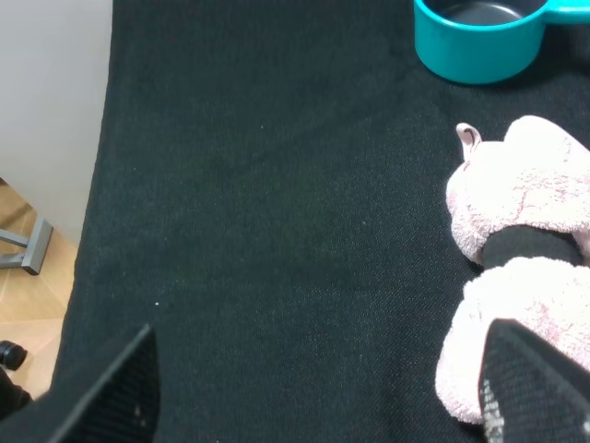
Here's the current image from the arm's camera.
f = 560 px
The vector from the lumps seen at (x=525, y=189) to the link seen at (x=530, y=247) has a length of 3.4cm.
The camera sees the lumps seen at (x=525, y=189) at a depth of 32.5cm.
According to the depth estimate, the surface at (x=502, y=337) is 10.3cm from the camera.
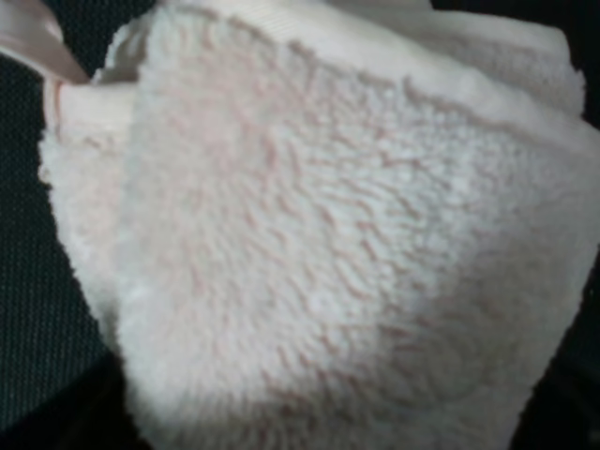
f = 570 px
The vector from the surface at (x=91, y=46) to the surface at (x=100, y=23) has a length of 0.6cm.
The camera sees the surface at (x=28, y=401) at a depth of 16.7cm.
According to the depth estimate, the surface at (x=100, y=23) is 14.2cm from the camera.
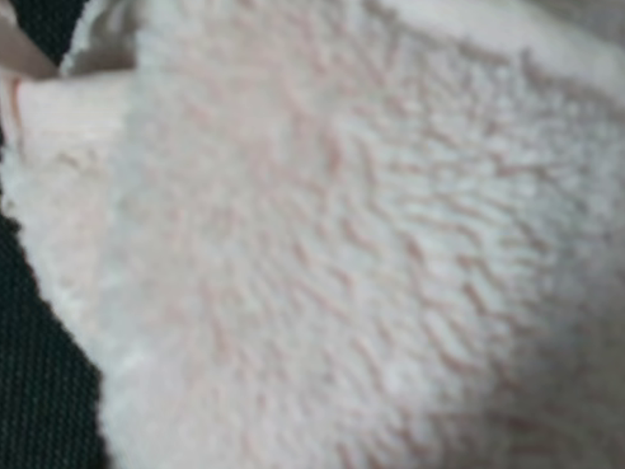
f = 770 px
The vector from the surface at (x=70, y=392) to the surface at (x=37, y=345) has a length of 1.2cm.
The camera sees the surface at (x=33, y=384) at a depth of 16.7cm.
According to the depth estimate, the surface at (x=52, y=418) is 16.9cm from the camera.
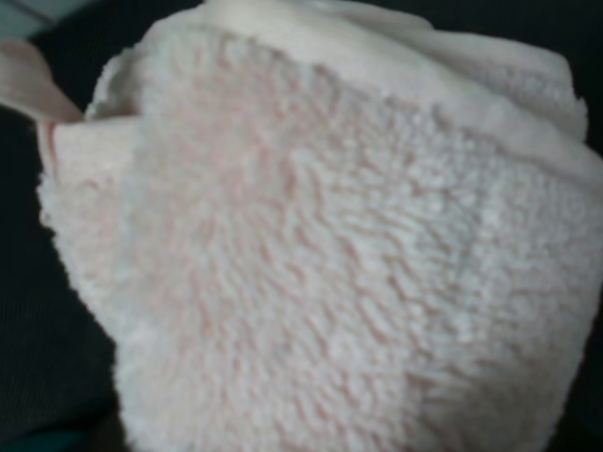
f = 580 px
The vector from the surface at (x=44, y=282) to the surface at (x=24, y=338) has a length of 2.5cm.
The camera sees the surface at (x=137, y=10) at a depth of 24.0cm.
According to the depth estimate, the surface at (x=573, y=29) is 22.3cm from the camera.
